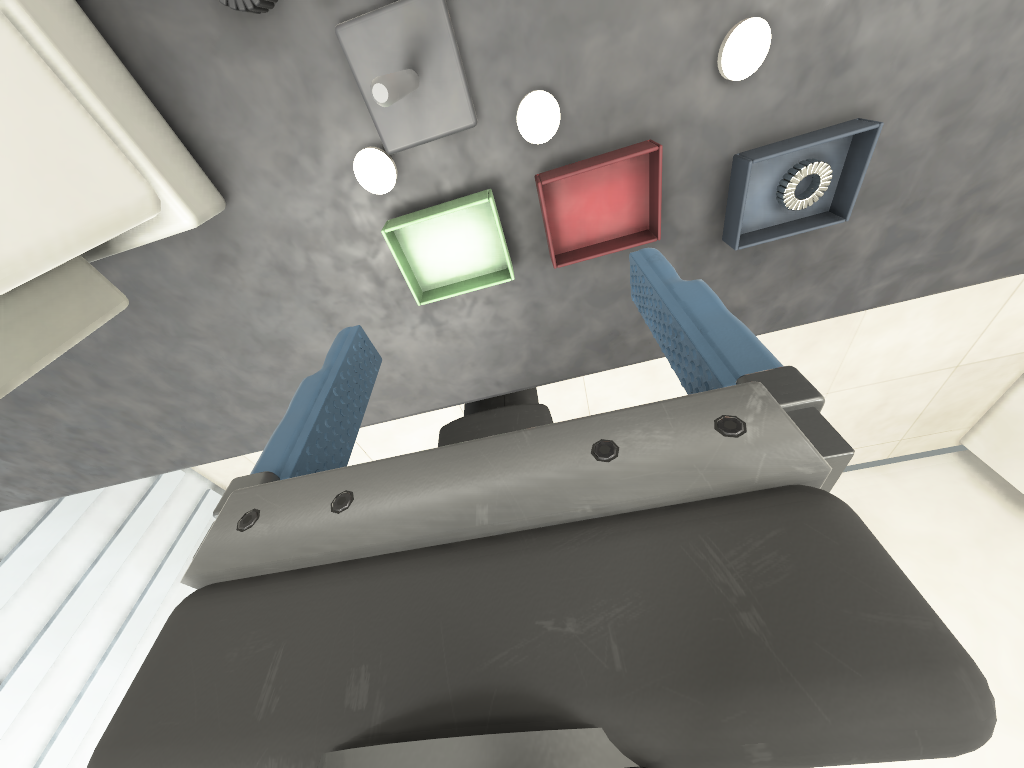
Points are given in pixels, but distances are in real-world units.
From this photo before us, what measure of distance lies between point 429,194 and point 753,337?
41.4 cm

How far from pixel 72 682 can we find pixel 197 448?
1.60m

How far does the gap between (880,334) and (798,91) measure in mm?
1837

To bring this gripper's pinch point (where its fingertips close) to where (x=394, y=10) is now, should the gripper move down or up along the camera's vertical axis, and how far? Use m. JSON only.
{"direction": "up", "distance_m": 0.285}

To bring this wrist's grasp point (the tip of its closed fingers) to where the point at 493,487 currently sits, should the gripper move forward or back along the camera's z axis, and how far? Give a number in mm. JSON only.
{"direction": "back", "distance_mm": 88}

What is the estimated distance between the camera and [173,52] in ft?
1.07

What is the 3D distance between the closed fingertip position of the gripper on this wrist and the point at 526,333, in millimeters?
406

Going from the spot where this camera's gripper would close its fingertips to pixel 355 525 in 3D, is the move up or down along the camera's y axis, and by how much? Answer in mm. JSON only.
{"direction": "down", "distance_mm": 56}

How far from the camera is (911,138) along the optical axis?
16.05 inches

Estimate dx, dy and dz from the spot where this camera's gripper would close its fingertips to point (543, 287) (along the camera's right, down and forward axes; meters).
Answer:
(0.051, -0.103, 0.352)

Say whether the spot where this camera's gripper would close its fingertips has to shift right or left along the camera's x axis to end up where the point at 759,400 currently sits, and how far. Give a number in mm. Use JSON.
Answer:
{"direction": "right", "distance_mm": 50}

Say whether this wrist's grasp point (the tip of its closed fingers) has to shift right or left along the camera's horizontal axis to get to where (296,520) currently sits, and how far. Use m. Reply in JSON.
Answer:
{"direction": "left", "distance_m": 0.034}

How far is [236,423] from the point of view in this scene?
0.65m

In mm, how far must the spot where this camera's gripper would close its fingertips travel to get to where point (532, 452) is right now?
96

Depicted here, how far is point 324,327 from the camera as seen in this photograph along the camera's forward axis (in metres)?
0.52

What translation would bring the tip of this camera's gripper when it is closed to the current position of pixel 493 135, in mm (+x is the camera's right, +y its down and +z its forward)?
(-12, -230, 230)

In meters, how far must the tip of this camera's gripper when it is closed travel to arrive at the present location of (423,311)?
0.39

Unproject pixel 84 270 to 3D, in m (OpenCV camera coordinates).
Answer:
(-0.394, -0.105, 0.336)

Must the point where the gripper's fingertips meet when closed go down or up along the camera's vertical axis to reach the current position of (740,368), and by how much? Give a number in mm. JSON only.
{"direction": "down", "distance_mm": 27}

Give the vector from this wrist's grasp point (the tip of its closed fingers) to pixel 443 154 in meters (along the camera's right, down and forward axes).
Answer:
(-0.066, -0.216, 0.239)
